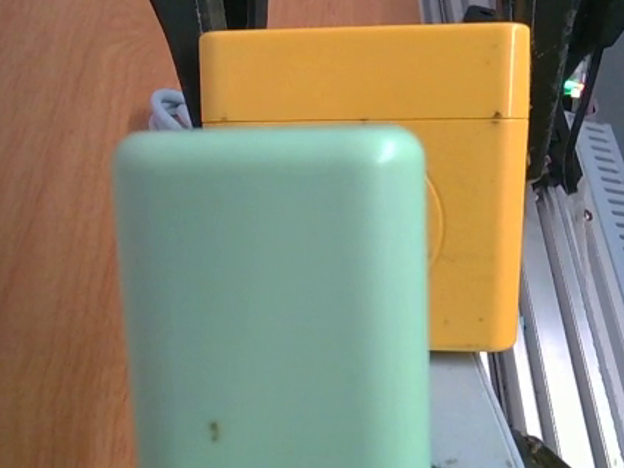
1. how far away is the spot at pixel (417, 187) from the camera in this shot
Use cm.
About 6.0 centimetres
2. Distance from the spot at pixel (417, 187) to the spot at pixel (403, 327)? Use cm.
About 1.5 centimetres
3. What's the z-distance of the spot at pixel (349, 361) from the camera? Use cm.
About 5.9 centimetres
4. From where this photo was taken, how far away is the spot at pixel (448, 399)? Use cm.
About 8.9 centimetres
5. How much is the distance from the spot at pixel (430, 161) to the spot at pixel (349, 361)? Use cm.
About 4.6 centimetres
6. How far apart are the spot at pixel (448, 399) and the spot at pixel (86, 318) in real space, point to point? Use cm.
About 24.9 centimetres
